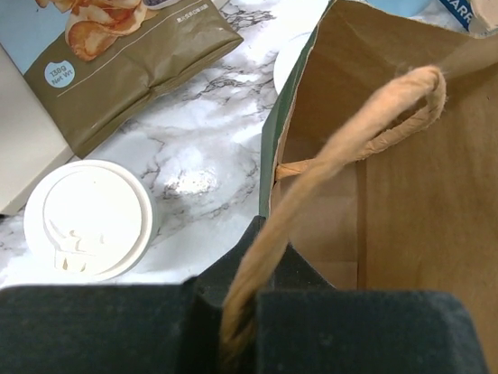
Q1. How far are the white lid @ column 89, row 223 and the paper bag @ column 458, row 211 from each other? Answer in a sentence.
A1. As the crow flies, the white lid @ column 89, row 223 to the paper bag @ column 458, row 211 is 245mm.

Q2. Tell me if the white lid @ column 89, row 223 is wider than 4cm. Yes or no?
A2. Yes.

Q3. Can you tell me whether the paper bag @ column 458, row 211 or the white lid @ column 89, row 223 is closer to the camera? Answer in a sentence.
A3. In this photo, of the paper bag @ column 458, row 211 and the white lid @ column 89, row 223, the one closer to the camera is the paper bag.

